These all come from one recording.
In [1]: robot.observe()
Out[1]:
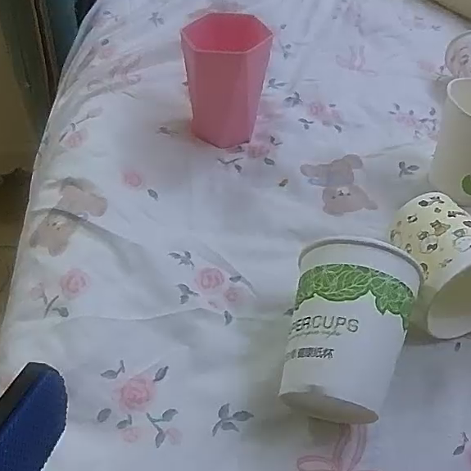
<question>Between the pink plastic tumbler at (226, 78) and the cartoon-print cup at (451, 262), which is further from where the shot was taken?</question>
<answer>the pink plastic tumbler</answer>
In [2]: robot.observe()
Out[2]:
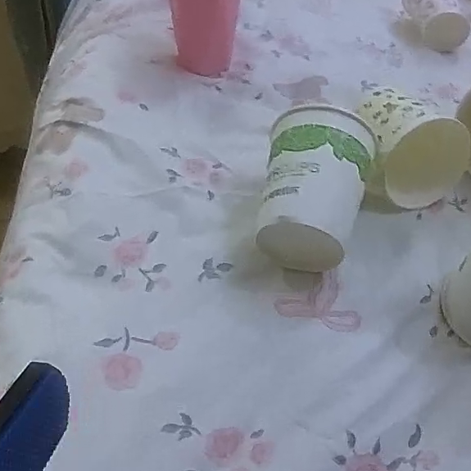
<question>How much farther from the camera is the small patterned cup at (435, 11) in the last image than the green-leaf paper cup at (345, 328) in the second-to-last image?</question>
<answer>0.241 m</answer>
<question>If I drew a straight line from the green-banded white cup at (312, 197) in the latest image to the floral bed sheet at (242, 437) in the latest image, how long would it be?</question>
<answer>0.130 m</answer>
